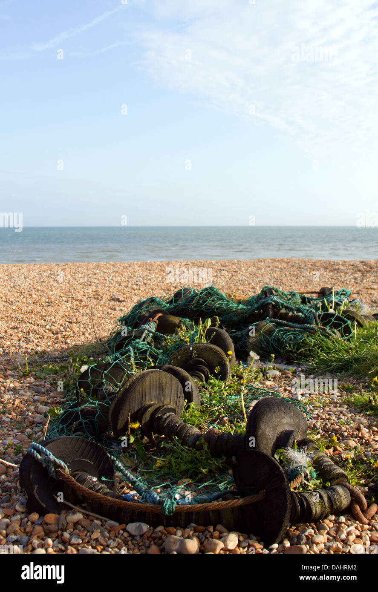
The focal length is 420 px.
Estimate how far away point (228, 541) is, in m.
2.09
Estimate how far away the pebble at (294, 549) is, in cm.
207.4
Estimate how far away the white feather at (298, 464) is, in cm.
238.7
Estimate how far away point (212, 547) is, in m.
2.06
